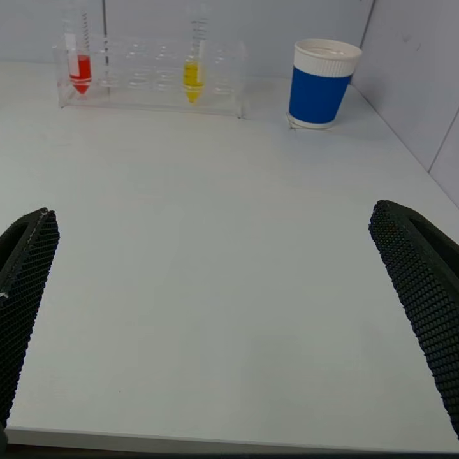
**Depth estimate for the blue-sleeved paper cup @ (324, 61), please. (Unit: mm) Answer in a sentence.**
The blue-sleeved paper cup @ (324, 61) sits 458 millimeters from the camera.

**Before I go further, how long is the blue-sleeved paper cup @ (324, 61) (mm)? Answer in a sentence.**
Measured end to end, the blue-sleeved paper cup @ (324, 61) is approximately 110 millimeters.

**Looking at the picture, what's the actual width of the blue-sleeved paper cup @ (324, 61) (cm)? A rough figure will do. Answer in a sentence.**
A grasp on the blue-sleeved paper cup @ (324, 61) requires a jaw opening of about 6 centimeters.

